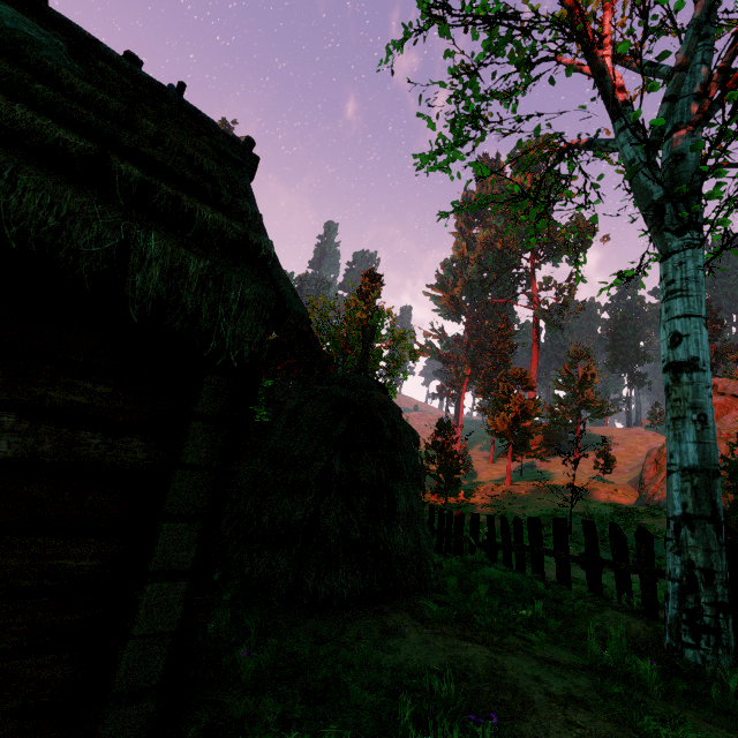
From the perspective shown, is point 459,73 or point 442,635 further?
point 459,73

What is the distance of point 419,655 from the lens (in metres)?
3.32

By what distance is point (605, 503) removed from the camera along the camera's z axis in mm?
26875

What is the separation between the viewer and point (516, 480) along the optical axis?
38.9 m

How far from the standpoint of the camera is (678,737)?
251 cm

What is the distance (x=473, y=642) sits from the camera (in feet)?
11.7

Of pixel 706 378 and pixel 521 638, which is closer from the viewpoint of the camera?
pixel 521 638

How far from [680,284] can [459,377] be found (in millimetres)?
63530

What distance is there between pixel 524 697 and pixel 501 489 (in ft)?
109

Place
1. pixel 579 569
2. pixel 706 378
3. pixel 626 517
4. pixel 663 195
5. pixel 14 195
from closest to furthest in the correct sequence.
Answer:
pixel 14 195 < pixel 706 378 < pixel 663 195 < pixel 579 569 < pixel 626 517

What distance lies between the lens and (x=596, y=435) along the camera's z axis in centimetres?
6291

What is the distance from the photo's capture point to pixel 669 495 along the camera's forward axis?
16.5ft

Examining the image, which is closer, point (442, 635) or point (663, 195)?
point (442, 635)

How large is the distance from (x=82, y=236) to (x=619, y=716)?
506 centimetres

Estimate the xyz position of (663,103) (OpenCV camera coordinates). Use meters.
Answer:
(4.68, -4.22, 5.86)

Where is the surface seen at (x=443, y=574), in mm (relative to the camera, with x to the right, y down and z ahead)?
(1390, 3846, 6895)

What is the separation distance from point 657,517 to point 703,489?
78.2ft

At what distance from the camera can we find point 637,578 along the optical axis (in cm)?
1279

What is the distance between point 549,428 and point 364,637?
58691 mm

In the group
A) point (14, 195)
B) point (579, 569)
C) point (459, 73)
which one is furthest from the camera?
point (579, 569)

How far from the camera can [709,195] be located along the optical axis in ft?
17.8

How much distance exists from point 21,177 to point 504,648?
5.28m

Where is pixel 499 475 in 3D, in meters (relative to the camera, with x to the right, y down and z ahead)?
(18.12, 14.77, 51.09)
